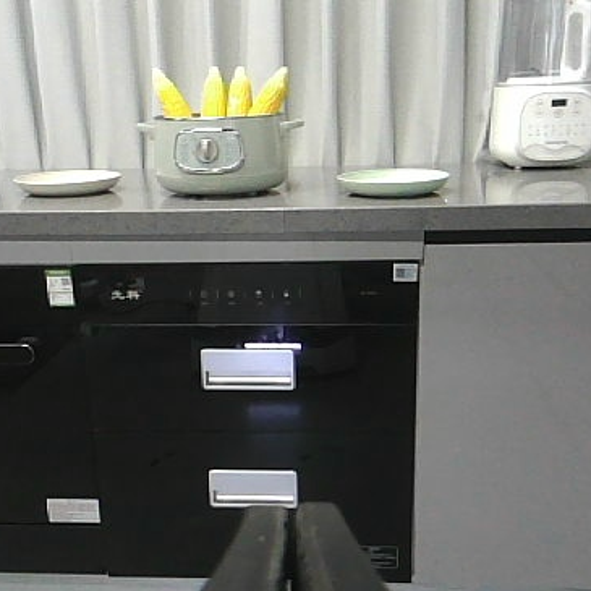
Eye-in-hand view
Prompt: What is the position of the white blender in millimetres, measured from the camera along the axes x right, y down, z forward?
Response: (499, -537, 1581)

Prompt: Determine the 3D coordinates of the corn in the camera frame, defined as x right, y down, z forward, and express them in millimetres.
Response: (-37, -467, 1429)

